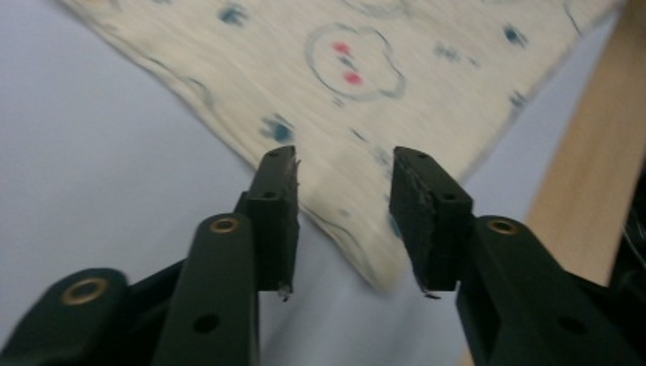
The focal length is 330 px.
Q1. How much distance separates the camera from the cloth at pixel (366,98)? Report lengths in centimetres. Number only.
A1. 16.6

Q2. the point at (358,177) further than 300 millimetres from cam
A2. no

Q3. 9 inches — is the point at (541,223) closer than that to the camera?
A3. yes

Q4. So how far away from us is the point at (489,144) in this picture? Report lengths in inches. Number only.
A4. 6.5

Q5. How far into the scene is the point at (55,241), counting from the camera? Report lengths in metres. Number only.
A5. 0.118

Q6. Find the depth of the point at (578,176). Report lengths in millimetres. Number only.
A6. 176

